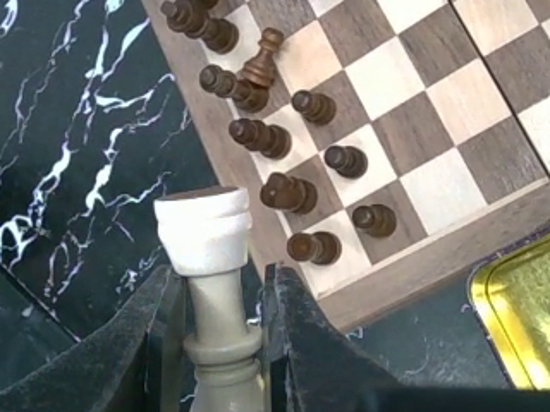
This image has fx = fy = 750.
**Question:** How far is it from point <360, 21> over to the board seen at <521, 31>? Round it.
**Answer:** Roughly 8 cm in a straight line.

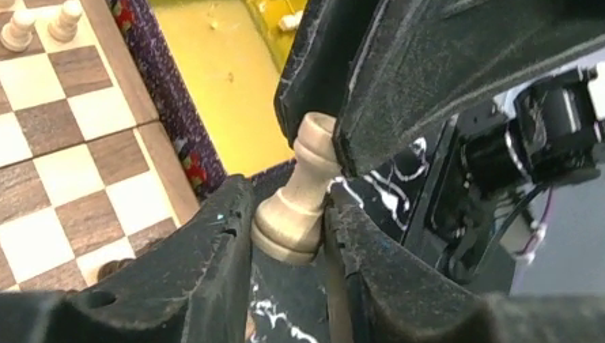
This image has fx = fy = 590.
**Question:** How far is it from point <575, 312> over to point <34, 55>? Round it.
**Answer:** Roughly 35 cm in a straight line.

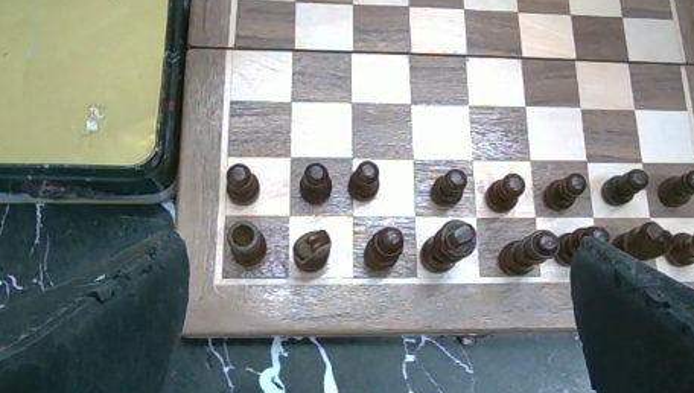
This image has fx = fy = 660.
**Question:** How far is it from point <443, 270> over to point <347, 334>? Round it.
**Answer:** Roughly 5 cm in a straight line.

